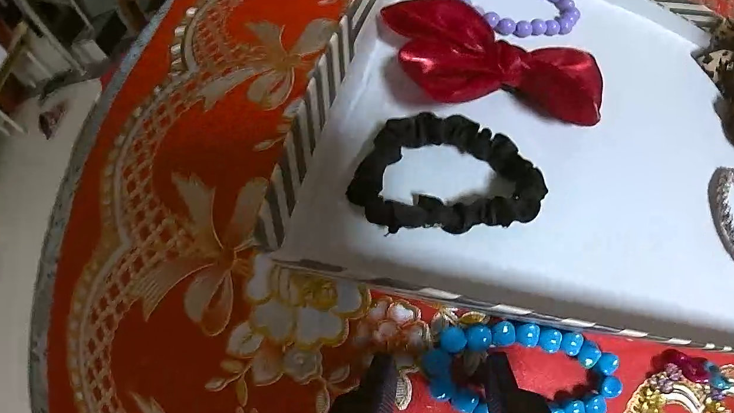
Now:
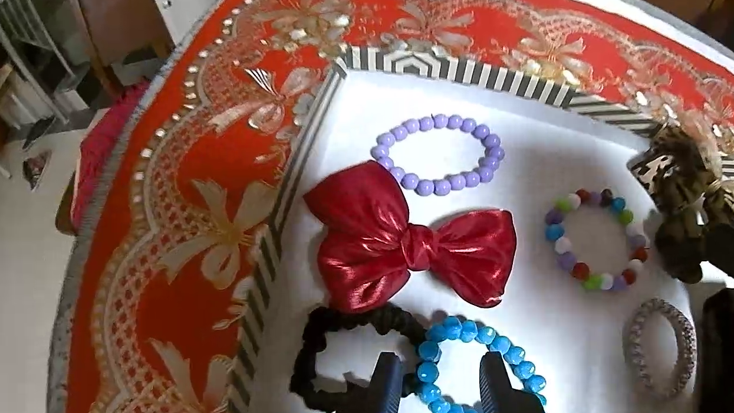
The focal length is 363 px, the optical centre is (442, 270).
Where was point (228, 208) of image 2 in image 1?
[285, 40]
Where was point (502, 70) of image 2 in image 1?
out of view
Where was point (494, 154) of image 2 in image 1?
[570, 14]
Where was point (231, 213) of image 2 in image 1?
[289, 44]
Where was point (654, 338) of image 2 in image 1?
out of view
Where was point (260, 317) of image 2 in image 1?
[322, 112]
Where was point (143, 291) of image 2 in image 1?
[171, 126]
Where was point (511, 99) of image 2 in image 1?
out of view
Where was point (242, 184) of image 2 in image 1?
[301, 22]
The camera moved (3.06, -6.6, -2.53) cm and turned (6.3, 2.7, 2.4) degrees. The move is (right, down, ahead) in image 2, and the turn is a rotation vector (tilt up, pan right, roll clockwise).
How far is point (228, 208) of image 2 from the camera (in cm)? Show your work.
Match in image 1: (285, 40)
Lens distortion: too large to triangulate
Depth by eye ≈ 18.8 cm
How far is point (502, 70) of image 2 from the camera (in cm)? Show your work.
Match in image 1: out of view, so can't triangulate
Depth by eye ≈ 19.8 cm
